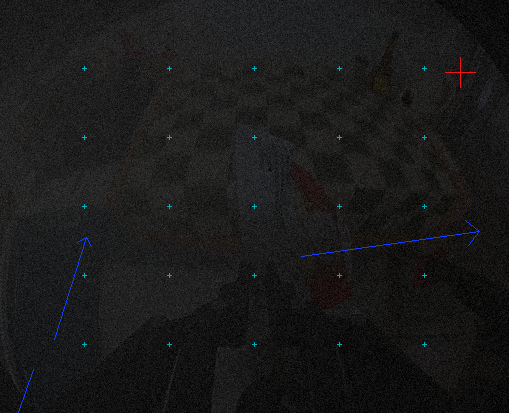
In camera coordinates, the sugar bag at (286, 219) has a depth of 145 mm.
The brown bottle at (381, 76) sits 436 mm from the camera.
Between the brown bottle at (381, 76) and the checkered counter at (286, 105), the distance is 432 mm.
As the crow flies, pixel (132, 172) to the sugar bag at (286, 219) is 324 mm.
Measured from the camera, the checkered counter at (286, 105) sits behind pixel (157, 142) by 64 mm.
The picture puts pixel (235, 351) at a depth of 771 mm.
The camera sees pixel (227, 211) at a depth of 345 mm.
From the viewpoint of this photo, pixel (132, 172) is 318 mm away.
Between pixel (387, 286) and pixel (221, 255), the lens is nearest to pixel (221, 255).
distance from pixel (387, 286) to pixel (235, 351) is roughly 925 mm
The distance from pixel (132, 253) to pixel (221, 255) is 443 mm.
